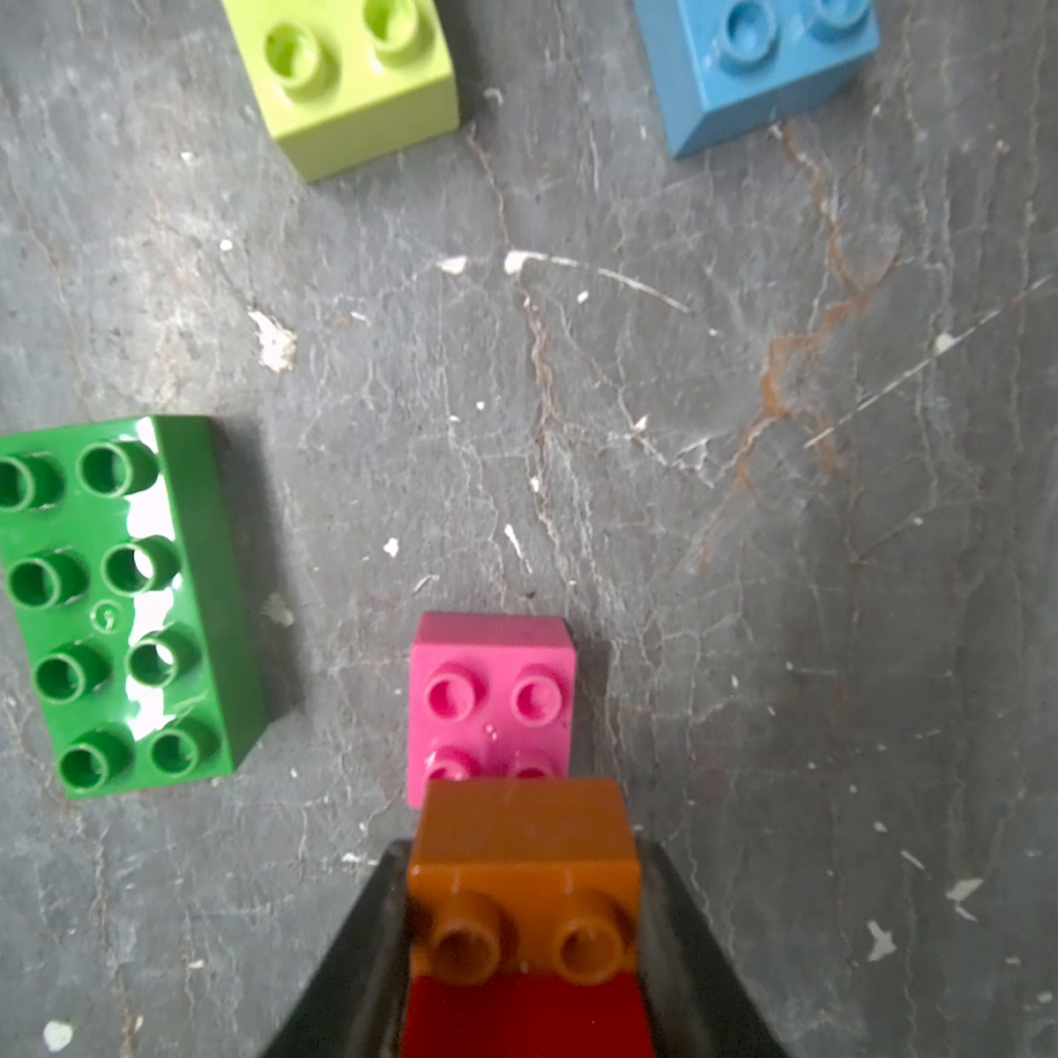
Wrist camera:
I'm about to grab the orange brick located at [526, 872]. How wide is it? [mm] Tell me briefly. Side to side, the width of the orange brick located at [526, 872] is about 32 mm.
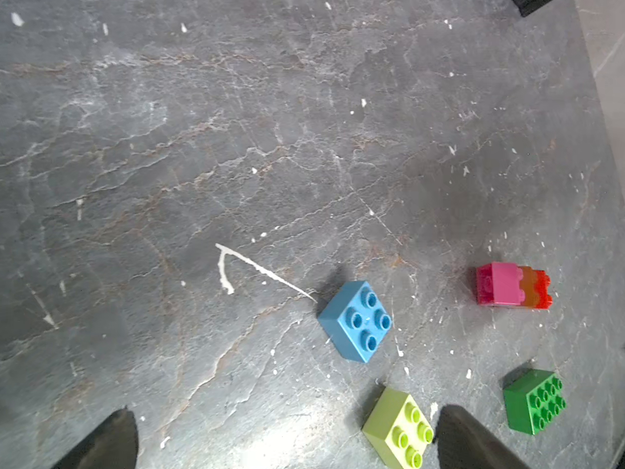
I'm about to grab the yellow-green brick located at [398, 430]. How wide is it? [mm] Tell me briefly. Side to side, the width of the yellow-green brick located at [398, 430] is about 38 mm.
